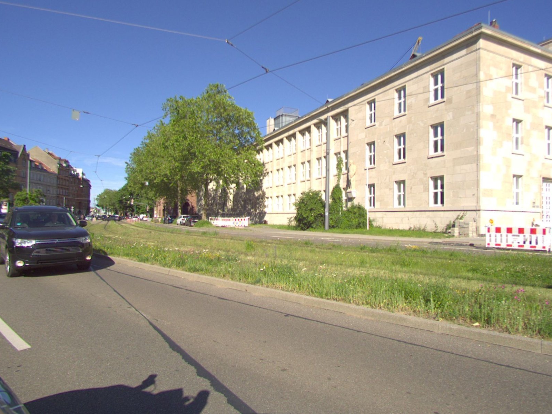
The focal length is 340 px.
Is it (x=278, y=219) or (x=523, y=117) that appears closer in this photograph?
(x=523, y=117)

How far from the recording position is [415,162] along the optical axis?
2525 centimetres

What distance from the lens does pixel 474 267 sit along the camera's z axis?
27.7 feet

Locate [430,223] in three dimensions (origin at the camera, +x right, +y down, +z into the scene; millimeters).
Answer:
(10517, 1112, 23980)

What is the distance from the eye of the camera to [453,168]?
22583 mm

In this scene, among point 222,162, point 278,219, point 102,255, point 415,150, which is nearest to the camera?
point 102,255

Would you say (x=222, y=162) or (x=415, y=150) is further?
(x=222, y=162)

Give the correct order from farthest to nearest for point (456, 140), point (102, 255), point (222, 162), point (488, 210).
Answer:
point (222, 162), point (456, 140), point (488, 210), point (102, 255)

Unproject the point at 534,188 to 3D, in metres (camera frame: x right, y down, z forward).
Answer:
(16.96, -1.19, 23.33)

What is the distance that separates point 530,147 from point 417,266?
2009 cm

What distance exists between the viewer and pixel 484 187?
21058mm

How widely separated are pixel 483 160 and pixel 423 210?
16.5ft

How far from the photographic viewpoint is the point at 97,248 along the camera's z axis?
12.5 meters

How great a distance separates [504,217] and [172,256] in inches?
825

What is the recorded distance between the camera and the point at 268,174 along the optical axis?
49093 millimetres

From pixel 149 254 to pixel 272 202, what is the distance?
3666 centimetres

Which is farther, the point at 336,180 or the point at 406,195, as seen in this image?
the point at 336,180

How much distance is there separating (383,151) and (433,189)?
556cm

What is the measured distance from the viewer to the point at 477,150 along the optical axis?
69.5ft

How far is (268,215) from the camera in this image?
47560mm

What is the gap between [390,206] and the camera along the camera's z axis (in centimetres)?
2736

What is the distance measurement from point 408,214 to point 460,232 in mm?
4825

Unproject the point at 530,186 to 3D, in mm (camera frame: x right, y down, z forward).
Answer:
(16502, -1269, 23067)
